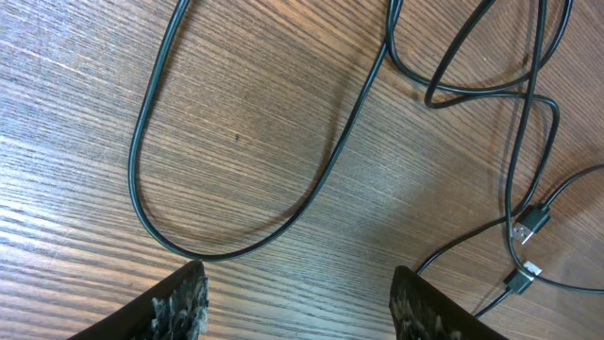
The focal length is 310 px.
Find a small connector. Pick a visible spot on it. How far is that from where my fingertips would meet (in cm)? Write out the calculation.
Where the fingertips would meet: at (299, 279), depth ≈ 9.5 cm
Small connector: at (535, 216), depth ≈ 23.5 cm
Forward = object depth − fingertip depth = 23.5 − 9.5 = 14.0 cm
Right of the fingertips ≈ 18.2 cm
Down from the fingertips ≈ 0.2 cm
Total distance = √(forward² + right² + down²) = √(14.0² + 18.2² + 0.2²) = 23.0 cm
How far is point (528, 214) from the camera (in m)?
0.238
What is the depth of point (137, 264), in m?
0.155
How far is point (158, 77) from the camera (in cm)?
12.6
